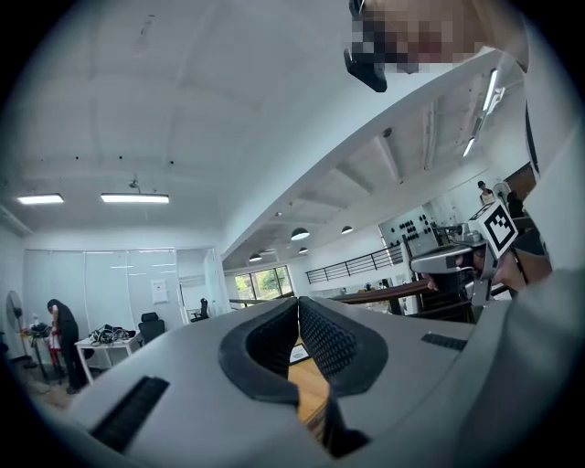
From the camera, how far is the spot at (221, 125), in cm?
Approx. 177.4 cm
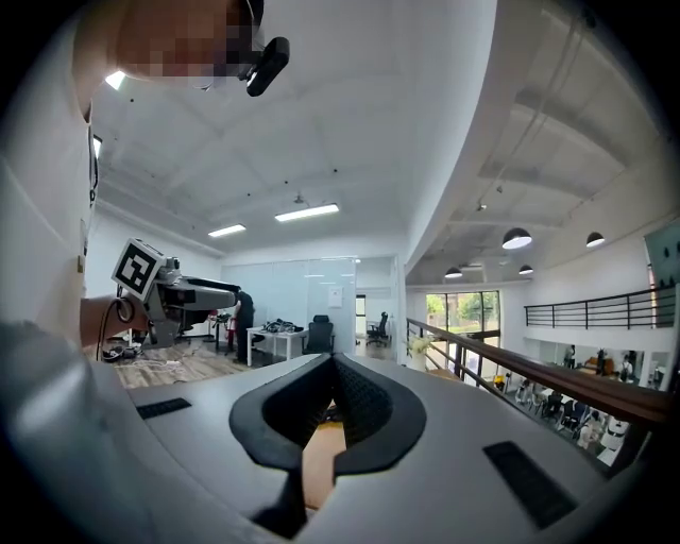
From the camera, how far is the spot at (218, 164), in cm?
Approx. 228.1 cm
